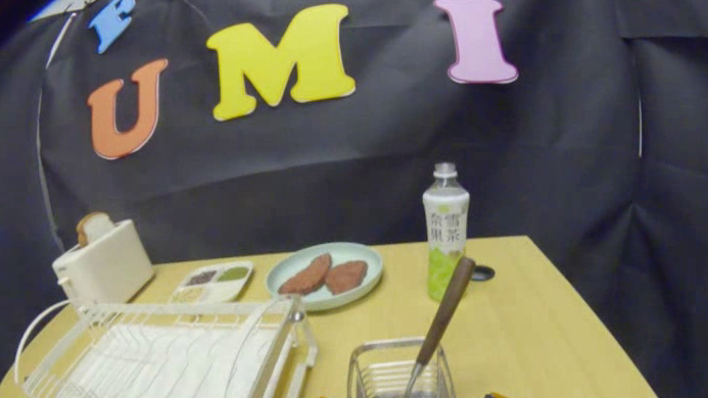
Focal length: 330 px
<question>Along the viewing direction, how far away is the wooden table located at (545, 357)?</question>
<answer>0.289 m</answer>
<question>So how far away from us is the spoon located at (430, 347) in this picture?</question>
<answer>0.215 m</answer>
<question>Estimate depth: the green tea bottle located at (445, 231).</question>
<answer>0.386 m</answer>
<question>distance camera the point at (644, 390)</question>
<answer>0.186 m</answer>
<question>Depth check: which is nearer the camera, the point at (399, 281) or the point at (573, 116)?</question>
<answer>the point at (399, 281)</answer>
